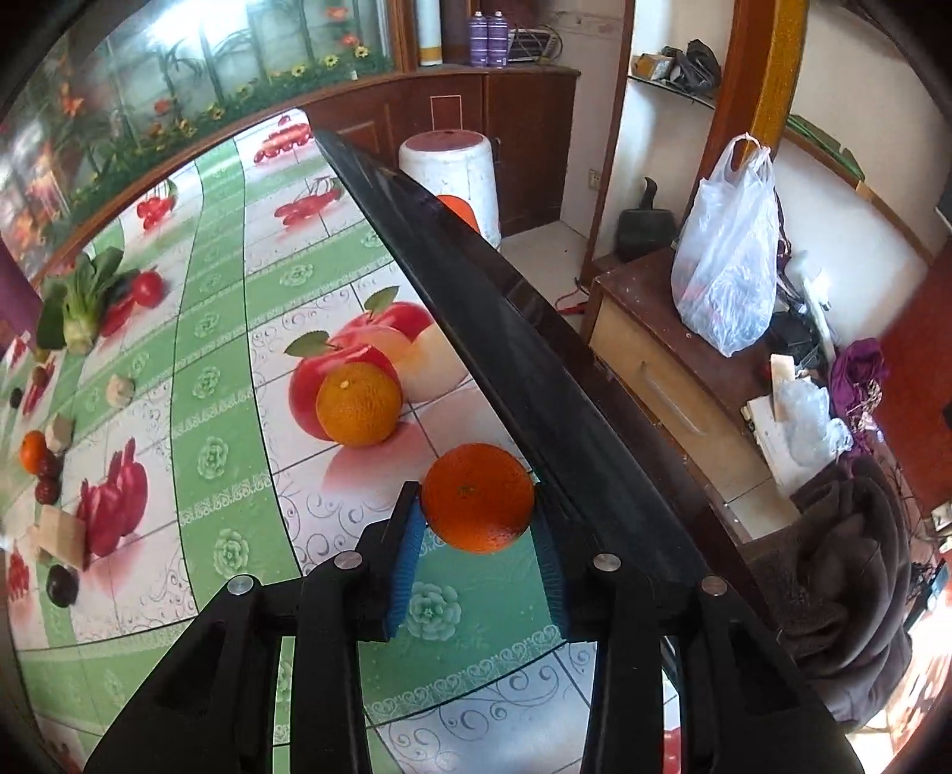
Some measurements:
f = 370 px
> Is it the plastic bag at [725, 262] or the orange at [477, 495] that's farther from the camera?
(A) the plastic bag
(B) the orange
A
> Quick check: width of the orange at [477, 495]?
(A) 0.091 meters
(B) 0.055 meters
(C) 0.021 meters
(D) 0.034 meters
D
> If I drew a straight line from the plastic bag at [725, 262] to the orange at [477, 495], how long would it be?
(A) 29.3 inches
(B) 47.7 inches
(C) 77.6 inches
A
